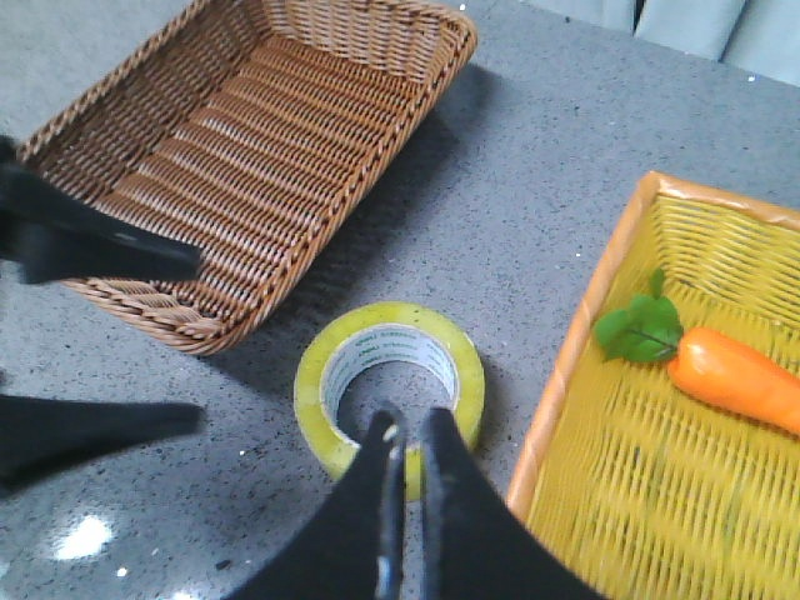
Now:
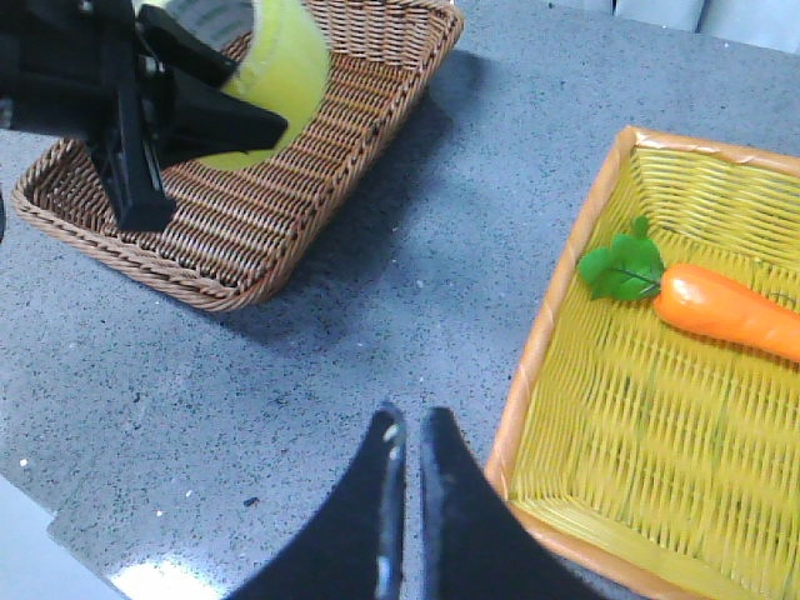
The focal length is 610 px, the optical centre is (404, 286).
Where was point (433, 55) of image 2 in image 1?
[443, 73]
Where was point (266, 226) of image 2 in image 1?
[253, 250]
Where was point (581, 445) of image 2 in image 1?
[586, 523]
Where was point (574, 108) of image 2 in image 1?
[587, 136]
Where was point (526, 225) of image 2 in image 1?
[533, 265]
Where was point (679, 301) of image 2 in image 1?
[698, 371]
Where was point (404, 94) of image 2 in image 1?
[410, 115]
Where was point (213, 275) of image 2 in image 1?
[191, 302]
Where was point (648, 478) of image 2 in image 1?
[655, 562]
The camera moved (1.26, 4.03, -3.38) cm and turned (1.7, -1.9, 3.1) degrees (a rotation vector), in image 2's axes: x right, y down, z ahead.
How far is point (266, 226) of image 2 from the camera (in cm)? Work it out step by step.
In image 1: (253, 250)
Lens distortion: small
With the camera's turn undone = (253, 250) rotated by (-1.7, 1.9, -3.1) degrees = (273, 276)
Parallax in y = 276 - 226 = 50 px
Pixels from centre = 276 - 286 = -10 px
Depth = (focal length * move down - pixels from centre * move ahead) / parallax = (610 * 4.03 - (-10) * (-3.38)) / 50 = (2458.3 - 33.8) / 50 = 2424.5 / 50 = 48.5 cm
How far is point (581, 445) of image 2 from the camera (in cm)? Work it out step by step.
In image 1: (586, 523)
Lens distortion: small
With the camera's turn undone = (586, 523) rotated by (-1.7, 1.9, -3.1) degrees = (624, 536)
Parallax in y = 536 - 445 = 91 px
Pixels from centre = 536 - 286 = 250 px
Depth = (focal length * move down - pixels from centre * move ahead) / parallax = (610 * 4.03 - 250 * (-3.38)) / 91 = (2458.3 - (-845)) / 91 = 3303.3 / 91 = 36.3 cm
